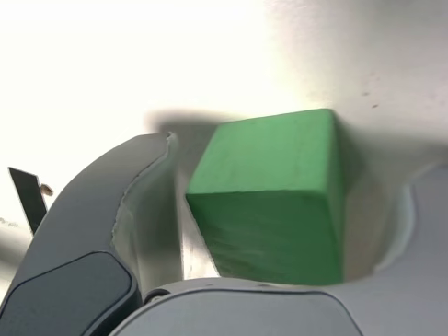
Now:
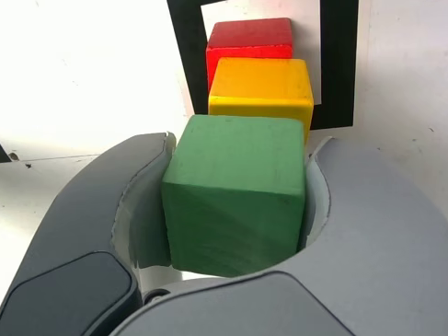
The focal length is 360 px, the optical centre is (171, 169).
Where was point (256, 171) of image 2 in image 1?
moved
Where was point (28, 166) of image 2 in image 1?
hidden
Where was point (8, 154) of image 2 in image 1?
hidden
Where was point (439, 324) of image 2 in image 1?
out of view
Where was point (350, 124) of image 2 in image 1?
out of view
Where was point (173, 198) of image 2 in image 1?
moved
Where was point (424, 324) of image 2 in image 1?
out of view
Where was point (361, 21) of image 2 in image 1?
out of view
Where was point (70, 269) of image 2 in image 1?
on the gripper
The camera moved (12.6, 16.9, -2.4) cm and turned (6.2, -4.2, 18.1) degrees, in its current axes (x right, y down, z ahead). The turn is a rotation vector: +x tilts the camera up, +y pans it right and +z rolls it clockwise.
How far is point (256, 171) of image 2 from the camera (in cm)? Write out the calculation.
In image 1: it moved, so can't triangulate
Depth by eye ≈ 9.8 cm
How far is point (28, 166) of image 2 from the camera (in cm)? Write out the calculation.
In image 1: hidden, so can't triangulate
Depth by eye ≈ 30.9 cm
